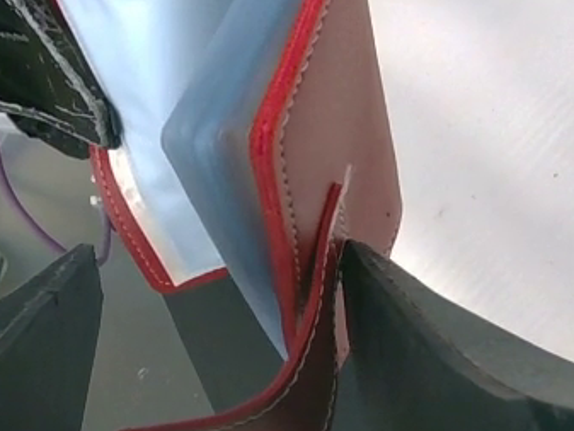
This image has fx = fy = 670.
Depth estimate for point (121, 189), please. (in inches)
7.0 in
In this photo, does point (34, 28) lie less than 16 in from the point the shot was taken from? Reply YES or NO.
YES
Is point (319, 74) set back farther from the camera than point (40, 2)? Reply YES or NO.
NO
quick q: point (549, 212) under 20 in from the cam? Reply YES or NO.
YES
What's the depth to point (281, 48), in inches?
5.0 in
